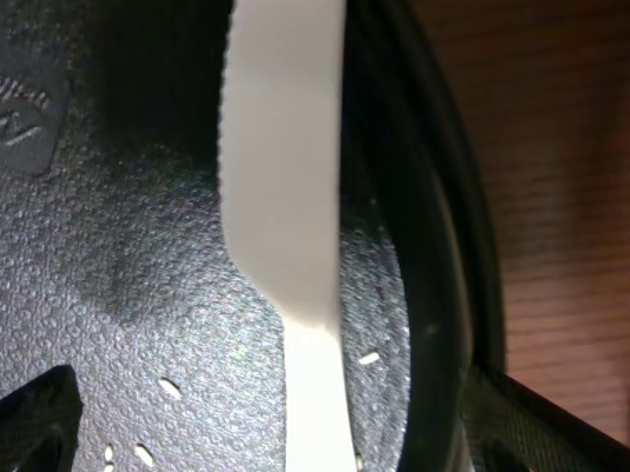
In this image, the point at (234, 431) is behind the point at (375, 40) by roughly 3cm.
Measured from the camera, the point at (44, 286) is 10cm away.
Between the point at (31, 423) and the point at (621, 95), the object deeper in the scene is the point at (621, 95).
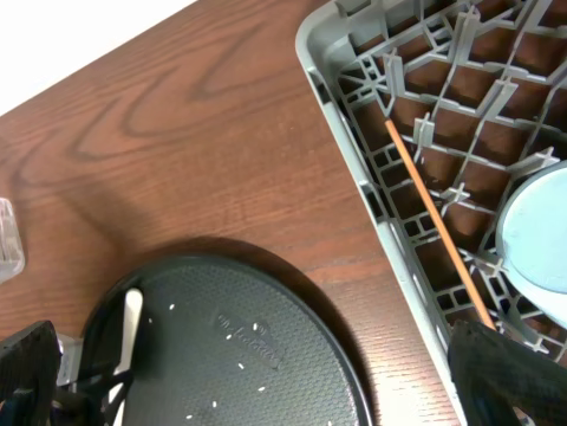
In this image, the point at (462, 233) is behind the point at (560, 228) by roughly 9cm.
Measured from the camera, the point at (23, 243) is 51cm away.
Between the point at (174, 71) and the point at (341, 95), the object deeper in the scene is the point at (174, 71).
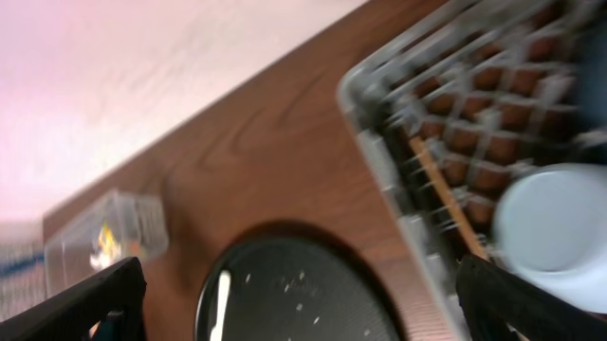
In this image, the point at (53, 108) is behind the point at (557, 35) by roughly 19cm.
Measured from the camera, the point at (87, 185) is 81cm away.
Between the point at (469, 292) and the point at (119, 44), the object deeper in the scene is the point at (119, 44).
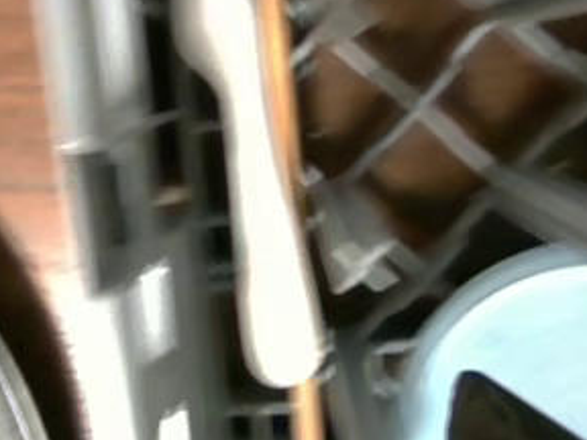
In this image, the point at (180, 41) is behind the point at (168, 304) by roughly 3cm.
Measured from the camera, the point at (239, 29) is 19cm away.
